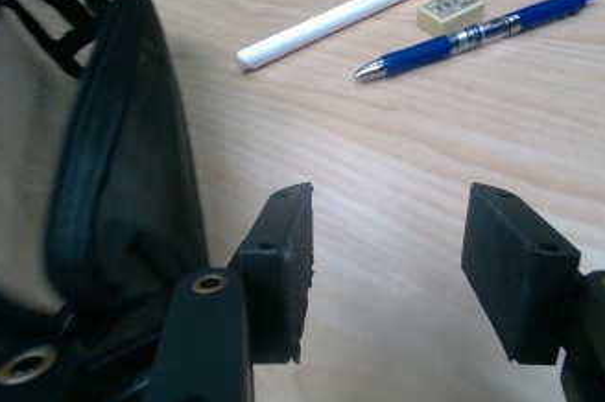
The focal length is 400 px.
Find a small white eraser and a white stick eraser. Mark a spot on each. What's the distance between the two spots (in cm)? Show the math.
Small white eraser: pixel (452, 11), depth ~ 22.8 cm
White stick eraser: pixel (367, 4), depth ~ 25.1 cm
Offset across the image ~ 5.0 cm
Depth offset = 25.1 - 22.8 = 2.3 cm
Distance = sqrt(offset across the image**2 + depth offset**2) = sqrt(5.0**2 + 2.3**2) = 5.5 cm
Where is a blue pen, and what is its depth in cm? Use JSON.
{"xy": [563, 6], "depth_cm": 22.6}
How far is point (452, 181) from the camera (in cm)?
17.5
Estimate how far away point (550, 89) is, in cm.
20.0
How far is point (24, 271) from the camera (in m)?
0.178
